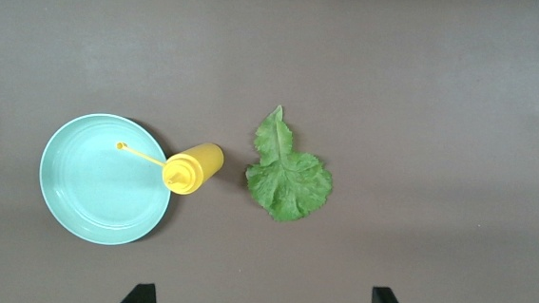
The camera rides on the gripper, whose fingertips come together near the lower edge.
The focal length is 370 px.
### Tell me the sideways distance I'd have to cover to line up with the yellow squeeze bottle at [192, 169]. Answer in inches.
Roughly 4in to the left for the yellow squeeze bottle at [192, 169].

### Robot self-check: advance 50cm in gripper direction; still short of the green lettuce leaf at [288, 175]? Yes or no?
No

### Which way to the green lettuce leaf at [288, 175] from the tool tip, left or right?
Easy: right.

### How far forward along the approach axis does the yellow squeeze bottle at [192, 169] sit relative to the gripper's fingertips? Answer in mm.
Estimated 252mm.

